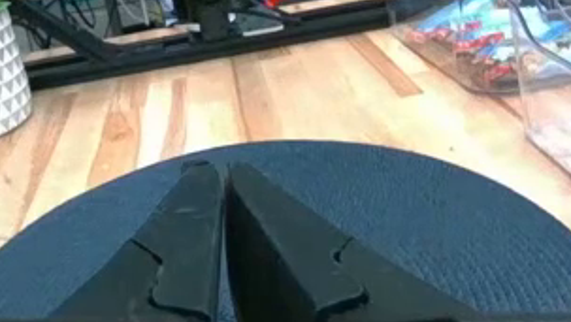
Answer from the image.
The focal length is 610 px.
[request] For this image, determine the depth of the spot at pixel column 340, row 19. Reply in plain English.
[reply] Roughly 76.6cm.
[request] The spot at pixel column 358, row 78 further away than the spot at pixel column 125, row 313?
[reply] Yes
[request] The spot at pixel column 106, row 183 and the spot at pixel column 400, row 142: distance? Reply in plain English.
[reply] About 23.7cm apart.
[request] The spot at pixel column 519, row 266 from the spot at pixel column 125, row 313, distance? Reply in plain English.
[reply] Just about 33.7cm.
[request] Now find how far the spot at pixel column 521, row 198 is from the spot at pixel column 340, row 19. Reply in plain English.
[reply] Just about 40.8cm.
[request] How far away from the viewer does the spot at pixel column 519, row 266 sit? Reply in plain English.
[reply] About 36.4cm.
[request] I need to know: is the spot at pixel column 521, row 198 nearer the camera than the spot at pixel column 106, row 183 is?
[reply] Yes
